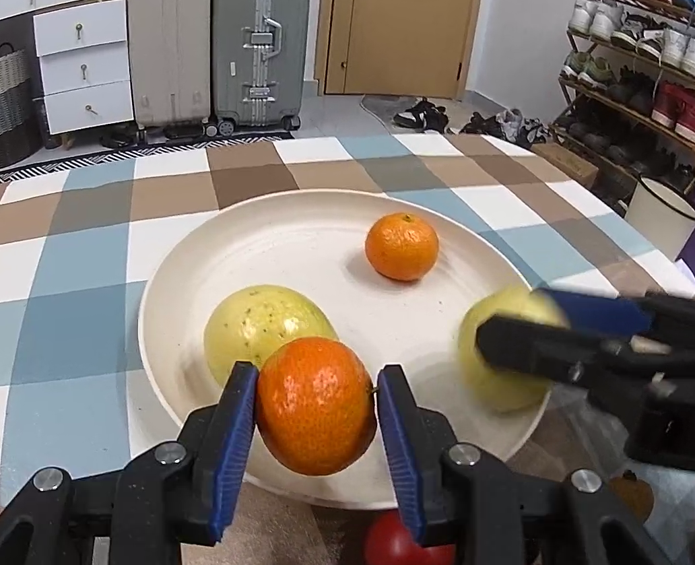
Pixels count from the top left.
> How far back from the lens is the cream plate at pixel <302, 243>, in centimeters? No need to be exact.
30 centimeters
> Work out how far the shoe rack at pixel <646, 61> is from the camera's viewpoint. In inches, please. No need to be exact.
48 inches
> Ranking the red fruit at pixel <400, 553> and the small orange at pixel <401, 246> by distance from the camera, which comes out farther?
The small orange
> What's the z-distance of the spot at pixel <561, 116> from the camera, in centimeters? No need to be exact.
179 centimeters
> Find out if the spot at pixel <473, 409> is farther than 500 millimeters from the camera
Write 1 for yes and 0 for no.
0
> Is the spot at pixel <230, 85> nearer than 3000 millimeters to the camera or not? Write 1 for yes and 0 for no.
1
